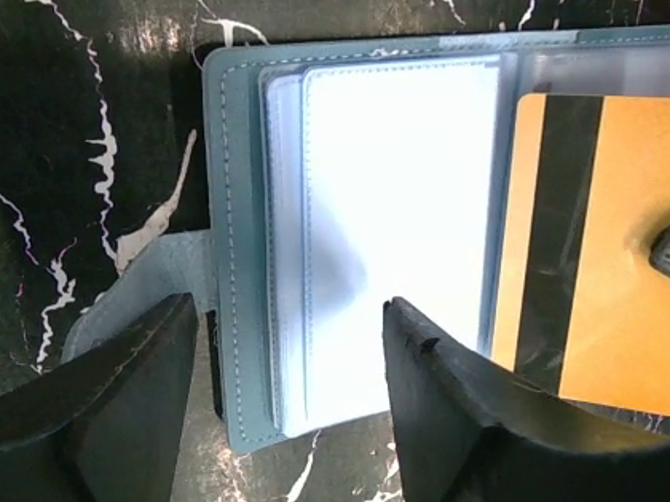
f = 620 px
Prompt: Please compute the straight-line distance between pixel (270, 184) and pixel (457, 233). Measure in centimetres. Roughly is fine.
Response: 5 cm

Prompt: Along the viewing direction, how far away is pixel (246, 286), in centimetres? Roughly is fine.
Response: 15 cm

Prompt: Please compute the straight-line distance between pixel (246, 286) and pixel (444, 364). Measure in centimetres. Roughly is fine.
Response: 6 cm

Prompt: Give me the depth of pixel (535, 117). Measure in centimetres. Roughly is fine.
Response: 15 cm

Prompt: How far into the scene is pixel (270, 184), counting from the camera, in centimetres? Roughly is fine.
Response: 14 cm

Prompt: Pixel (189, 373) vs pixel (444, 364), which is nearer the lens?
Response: Pixel (444, 364)

